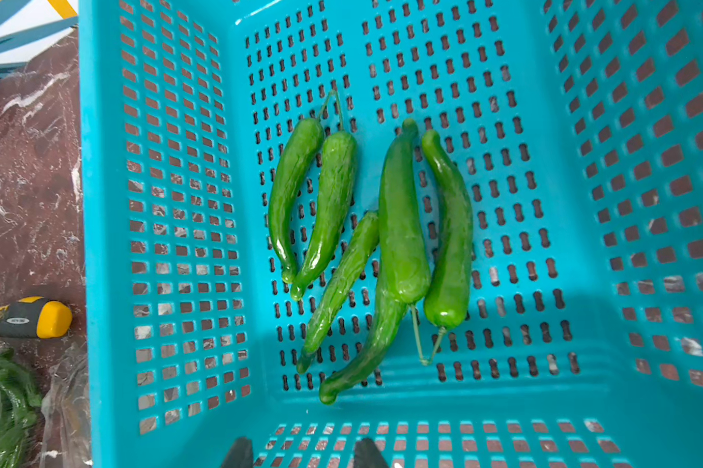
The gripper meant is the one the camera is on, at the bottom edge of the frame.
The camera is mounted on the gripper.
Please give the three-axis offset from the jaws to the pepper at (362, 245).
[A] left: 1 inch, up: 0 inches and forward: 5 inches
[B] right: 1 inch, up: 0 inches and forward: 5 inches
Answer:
B
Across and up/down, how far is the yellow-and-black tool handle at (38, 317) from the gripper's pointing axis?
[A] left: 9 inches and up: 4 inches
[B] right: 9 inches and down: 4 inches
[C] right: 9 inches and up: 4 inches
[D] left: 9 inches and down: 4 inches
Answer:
D
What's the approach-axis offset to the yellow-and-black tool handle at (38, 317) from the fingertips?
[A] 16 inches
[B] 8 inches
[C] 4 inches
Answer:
B
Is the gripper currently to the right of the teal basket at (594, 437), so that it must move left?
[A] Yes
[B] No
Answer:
B
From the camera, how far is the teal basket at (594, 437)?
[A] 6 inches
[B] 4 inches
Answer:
A
